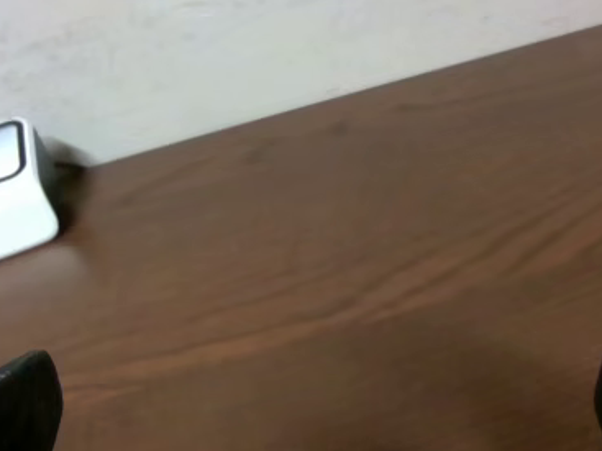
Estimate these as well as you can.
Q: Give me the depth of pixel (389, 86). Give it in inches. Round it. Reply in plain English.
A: The range from the camera to pixel (389, 86) is 23 in.
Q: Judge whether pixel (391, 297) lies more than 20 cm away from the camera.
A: Yes
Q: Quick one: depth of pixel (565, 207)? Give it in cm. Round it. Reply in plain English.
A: The distance between the lens and pixel (565, 207) is 36 cm.
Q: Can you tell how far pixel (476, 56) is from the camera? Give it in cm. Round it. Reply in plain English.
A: Pixel (476, 56) appears at a camera distance of 60 cm.
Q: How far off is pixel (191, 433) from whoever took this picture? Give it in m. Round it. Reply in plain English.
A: Pixel (191, 433) lies at roughly 0.29 m from the camera.
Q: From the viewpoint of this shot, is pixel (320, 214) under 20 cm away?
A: No
